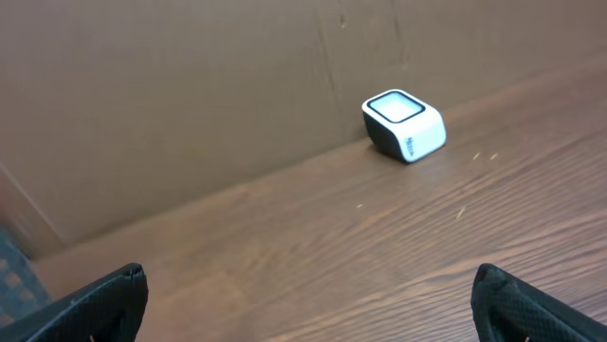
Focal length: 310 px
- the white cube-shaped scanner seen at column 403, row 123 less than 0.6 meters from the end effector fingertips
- yes
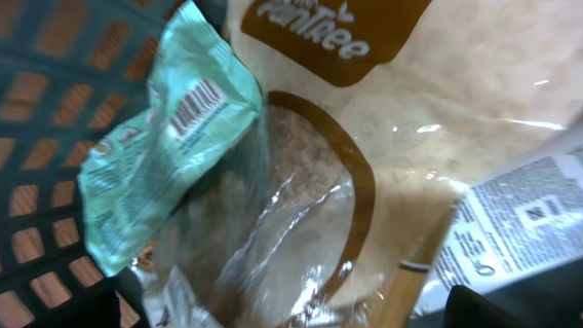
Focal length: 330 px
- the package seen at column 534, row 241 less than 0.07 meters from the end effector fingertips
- no
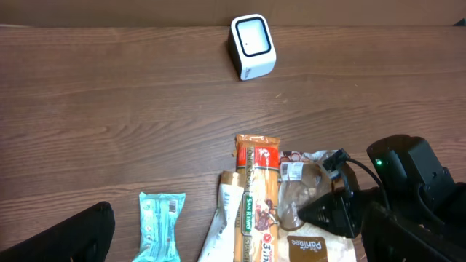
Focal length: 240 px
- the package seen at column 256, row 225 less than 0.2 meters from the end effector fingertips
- no
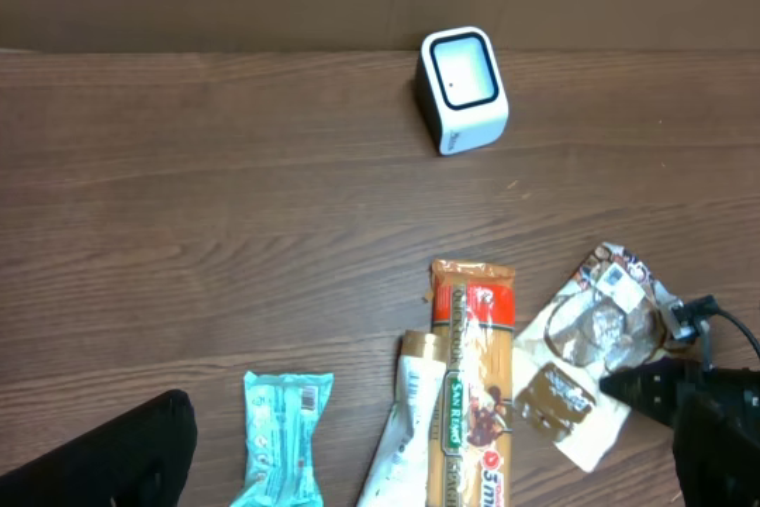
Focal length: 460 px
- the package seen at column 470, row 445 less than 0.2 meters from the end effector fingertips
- no
